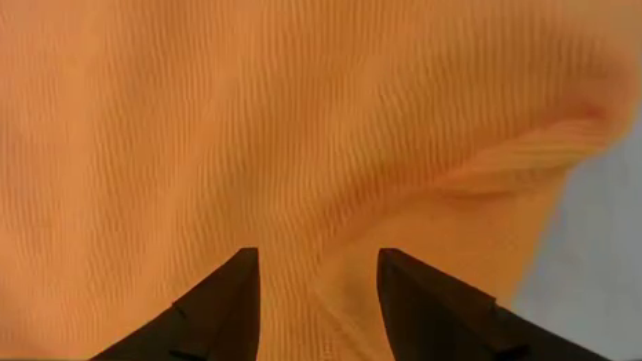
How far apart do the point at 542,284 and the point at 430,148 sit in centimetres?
5.2

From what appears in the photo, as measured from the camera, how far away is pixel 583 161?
130 millimetres

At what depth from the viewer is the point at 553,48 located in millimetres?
125

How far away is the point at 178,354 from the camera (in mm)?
57

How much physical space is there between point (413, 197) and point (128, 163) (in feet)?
0.295

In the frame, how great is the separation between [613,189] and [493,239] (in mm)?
35

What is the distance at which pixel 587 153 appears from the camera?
0.128 m

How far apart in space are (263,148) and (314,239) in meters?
0.032

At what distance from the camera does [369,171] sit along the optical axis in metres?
0.132

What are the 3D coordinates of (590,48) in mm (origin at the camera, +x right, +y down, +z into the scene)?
(71, -35, 125)

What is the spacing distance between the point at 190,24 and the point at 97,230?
0.242 feet

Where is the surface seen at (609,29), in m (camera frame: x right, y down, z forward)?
(0.076, -0.040, 0.125)

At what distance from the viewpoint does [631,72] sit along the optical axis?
0.411 ft

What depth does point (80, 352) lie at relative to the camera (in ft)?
0.482

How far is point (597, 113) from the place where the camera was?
12.8cm

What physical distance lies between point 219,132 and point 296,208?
3.3cm

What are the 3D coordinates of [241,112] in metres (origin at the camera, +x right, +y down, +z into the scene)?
(-0.024, -0.021, 0.134)

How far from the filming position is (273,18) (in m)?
0.132
